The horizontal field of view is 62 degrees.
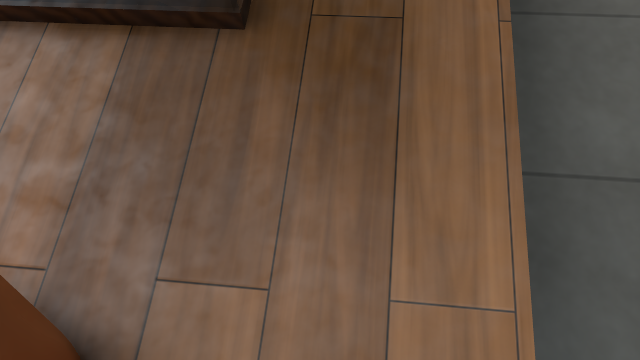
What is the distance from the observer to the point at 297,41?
0.676 meters

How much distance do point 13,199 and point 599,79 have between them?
159.1 centimetres

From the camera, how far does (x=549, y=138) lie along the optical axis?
4.978ft

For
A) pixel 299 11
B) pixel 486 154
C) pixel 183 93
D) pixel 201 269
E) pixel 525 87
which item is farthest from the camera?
pixel 525 87

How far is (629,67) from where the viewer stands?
1610 mm

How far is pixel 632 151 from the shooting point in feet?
4.858

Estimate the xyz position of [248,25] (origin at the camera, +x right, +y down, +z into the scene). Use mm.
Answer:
(-94, -203, 694)

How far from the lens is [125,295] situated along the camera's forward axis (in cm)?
53.8

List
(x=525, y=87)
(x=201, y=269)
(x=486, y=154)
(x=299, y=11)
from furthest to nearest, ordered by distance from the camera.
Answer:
(x=525, y=87) > (x=299, y=11) > (x=486, y=154) > (x=201, y=269)

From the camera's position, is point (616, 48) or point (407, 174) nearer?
point (407, 174)

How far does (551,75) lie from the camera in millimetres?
1616

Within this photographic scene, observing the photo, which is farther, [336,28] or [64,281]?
[336,28]

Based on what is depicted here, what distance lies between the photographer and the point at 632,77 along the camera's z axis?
1593 mm

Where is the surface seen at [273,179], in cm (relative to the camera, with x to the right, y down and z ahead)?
(-5.2, -0.1, 58.8)

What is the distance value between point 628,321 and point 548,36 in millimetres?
899

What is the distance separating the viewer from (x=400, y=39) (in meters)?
0.666

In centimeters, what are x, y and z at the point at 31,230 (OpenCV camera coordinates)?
(-31.7, 5.5, 57.9)

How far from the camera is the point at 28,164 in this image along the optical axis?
2.029ft

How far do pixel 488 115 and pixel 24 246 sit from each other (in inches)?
21.07

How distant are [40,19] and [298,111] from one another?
0.390m

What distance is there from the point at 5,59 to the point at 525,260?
0.686m

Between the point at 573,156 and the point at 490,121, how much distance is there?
1024 millimetres
